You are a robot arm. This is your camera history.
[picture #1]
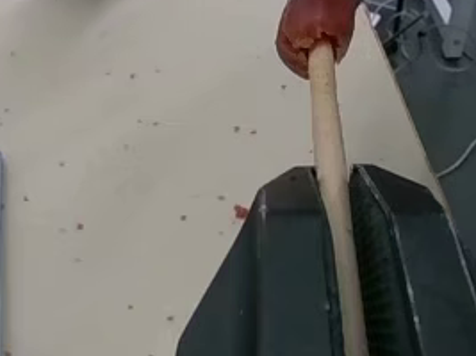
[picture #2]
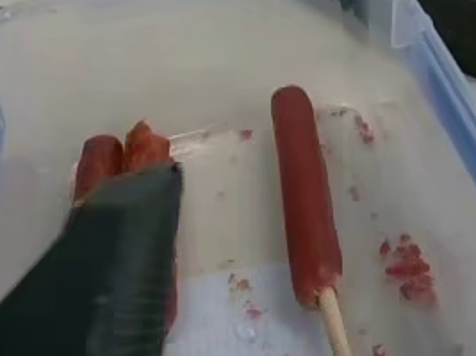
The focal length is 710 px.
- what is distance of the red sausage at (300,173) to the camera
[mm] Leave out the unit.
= 228
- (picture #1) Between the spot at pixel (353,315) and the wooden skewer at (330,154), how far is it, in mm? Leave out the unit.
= 29
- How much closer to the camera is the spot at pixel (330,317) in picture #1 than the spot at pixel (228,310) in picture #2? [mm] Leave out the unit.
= 149
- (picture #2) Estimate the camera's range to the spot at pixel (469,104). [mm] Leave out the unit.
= 185
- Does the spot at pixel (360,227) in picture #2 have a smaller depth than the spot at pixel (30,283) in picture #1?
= yes
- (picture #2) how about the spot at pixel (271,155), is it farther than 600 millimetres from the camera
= no
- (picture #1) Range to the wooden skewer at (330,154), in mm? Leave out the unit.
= 99
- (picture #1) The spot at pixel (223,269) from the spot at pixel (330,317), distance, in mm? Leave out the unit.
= 15
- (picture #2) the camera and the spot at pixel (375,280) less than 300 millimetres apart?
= yes
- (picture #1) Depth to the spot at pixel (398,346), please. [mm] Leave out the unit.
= 66
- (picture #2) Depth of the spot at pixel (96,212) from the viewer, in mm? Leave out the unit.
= 80
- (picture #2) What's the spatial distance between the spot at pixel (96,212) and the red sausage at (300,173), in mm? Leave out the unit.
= 152
